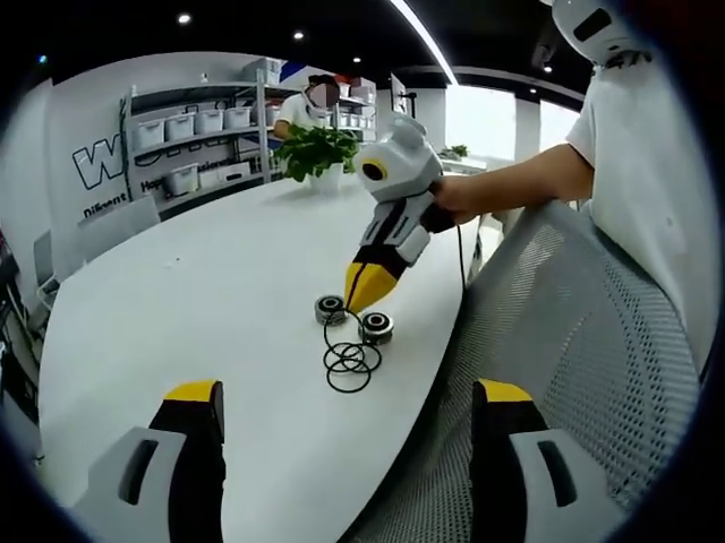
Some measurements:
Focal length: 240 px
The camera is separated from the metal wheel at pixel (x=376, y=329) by 0.262 metres.
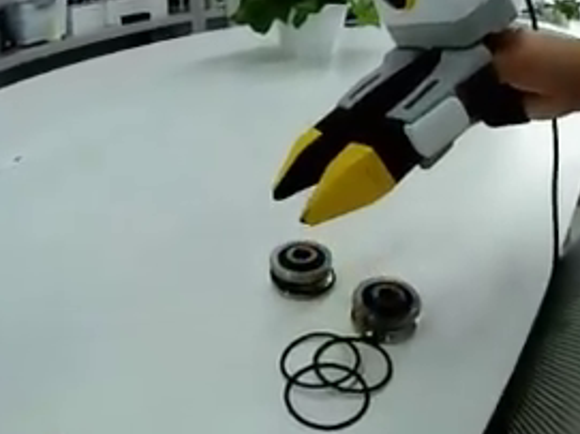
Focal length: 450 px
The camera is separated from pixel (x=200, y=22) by 2.581 metres.
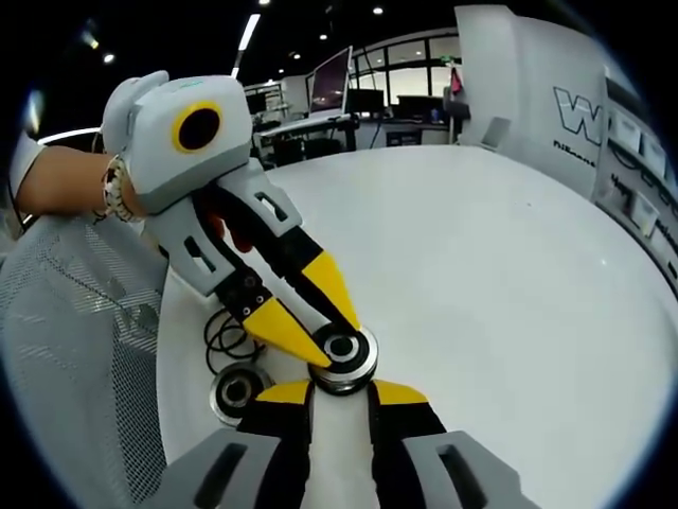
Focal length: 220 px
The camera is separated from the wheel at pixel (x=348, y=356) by 0.117 metres.
